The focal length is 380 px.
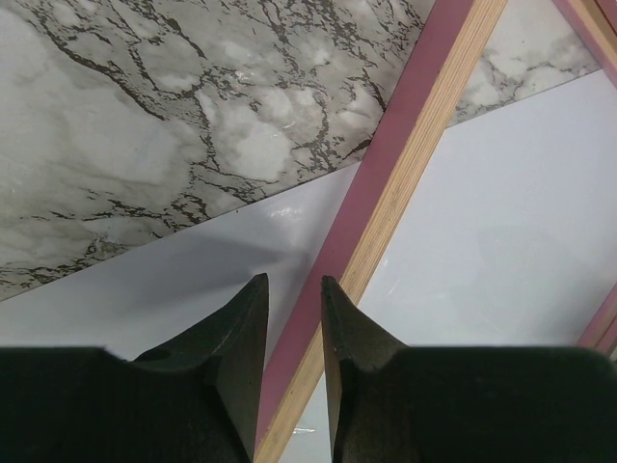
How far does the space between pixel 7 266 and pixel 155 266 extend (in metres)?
0.043

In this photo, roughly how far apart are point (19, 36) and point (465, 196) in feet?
0.616

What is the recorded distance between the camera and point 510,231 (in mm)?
228

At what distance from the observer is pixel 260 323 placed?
4.76 inches

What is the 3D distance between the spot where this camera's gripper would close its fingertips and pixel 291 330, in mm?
32

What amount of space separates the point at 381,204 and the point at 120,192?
94mm

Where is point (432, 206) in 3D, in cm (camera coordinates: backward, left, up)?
(-18.9, -6.0, 1.5)

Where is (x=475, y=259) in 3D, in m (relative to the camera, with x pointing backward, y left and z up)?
(-0.224, -0.097, -0.014)

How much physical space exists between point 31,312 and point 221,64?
102 mm

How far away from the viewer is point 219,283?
0.493 feet

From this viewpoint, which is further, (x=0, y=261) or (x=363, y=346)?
(x=0, y=261)

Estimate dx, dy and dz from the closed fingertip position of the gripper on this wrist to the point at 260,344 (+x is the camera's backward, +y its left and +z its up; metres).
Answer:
(0.028, 0.010, -0.016)

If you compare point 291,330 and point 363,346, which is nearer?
point 363,346

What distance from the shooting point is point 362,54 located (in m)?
0.141

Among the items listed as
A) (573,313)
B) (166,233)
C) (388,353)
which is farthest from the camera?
(573,313)

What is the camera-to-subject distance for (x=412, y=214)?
185 millimetres

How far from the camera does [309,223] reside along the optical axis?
6.26 inches

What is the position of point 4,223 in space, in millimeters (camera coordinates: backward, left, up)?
(-110, 90, 4)

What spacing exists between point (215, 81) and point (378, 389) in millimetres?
110

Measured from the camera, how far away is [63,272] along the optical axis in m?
0.122

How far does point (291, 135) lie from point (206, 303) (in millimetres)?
74

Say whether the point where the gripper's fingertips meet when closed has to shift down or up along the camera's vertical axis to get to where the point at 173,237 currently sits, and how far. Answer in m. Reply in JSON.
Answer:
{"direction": "up", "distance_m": 0.018}

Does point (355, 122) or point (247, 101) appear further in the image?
point (355, 122)

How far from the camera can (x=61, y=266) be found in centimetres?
12.1

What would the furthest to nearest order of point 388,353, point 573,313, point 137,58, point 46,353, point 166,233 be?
point 573,313, point 166,233, point 137,58, point 388,353, point 46,353

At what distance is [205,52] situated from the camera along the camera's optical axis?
0.117 metres

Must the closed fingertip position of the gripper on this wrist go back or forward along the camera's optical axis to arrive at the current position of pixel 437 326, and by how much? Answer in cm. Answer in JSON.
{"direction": "forward", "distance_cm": 8.3}
